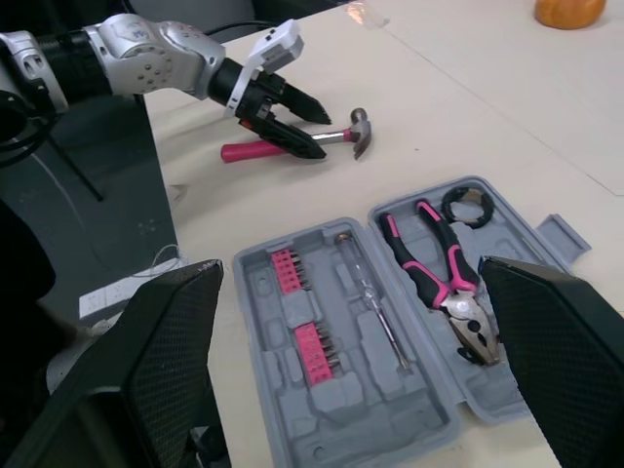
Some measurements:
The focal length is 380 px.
A string stretched from the spot at pixel (31, 434) to the spot at pixel (589, 205) would measure 0.427 m.
A string stretched from the spot at pixel (43, 50) to the spot at pixel (341, 435) would measure 0.389 m.
A string stretched from the spot at pixel (218, 146) to the spot at pixel (175, 123) would measure 0.104 m.
The distance from the camera to the spot at pixel (175, 123) is 0.539 m.
The spot at pixel (259, 267) has a depth from the camera of 0.347 m.
Out of the spot at pixel (218, 146) and the spot at pixel (43, 50), the one further from the camera is the spot at pixel (218, 146).
The spot at pixel (589, 205) sits deeper in the scene than the spot at pixel (341, 435), by 0.103 m.
